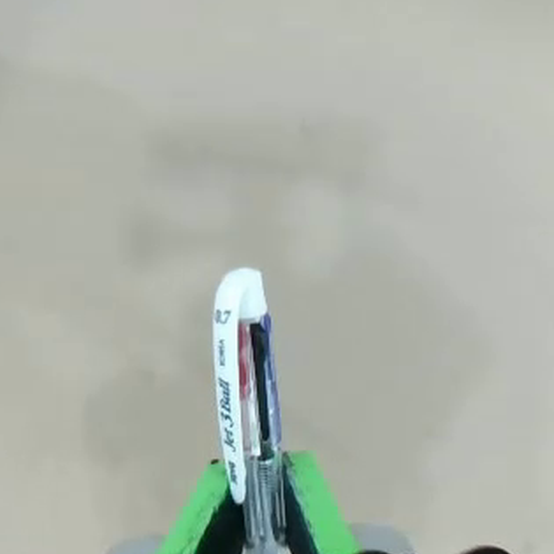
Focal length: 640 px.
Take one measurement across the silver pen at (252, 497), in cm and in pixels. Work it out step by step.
Actual size ≈ 1.1 cm
Edge pixels: (234, 499), (282, 494)
Apparent size = √((282 - 234)² + (499 - 494)²) = 48 px
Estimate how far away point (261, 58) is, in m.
0.212
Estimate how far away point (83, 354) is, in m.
0.233
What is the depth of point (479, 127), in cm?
21.7
